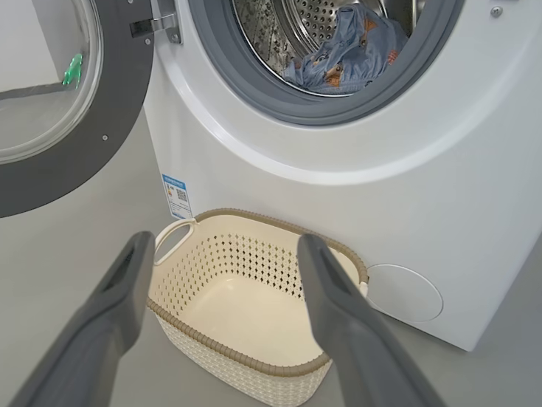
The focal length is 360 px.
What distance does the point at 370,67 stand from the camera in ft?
1.670

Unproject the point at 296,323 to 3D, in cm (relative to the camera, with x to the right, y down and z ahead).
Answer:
(3.8, 18.3, 57.6)

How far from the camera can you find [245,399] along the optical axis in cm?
47.9

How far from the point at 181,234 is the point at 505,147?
1.495 feet

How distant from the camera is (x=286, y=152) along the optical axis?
0.508m

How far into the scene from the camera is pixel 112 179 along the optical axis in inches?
35.08

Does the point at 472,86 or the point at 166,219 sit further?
the point at 166,219

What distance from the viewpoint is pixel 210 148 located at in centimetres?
55.9

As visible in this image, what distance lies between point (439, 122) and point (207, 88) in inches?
11.94

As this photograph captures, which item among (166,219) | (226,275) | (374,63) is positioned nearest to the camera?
(374,63)

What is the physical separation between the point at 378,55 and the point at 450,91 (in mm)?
173

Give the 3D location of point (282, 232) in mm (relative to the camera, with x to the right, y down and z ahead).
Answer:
(17, 44, 557)

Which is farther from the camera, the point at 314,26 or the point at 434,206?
the point at 314,26

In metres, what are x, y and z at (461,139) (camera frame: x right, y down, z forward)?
(0.179, -0.061, 0.367)

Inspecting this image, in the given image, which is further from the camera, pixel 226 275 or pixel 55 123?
pixel 226 275

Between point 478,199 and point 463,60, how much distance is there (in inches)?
5.37

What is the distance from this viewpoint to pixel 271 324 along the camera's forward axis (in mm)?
574

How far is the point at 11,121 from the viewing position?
0.375m

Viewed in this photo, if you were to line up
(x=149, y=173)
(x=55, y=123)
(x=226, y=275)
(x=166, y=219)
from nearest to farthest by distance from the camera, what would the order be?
(x=55, y=123) < (x=226, y=275) < (x=166, y=219) < (x=149, y=173)

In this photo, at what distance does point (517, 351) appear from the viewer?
0.539 meters

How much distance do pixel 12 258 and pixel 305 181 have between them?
0.632 meters

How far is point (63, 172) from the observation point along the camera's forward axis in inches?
17.69

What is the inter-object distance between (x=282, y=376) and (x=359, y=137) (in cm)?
27.2
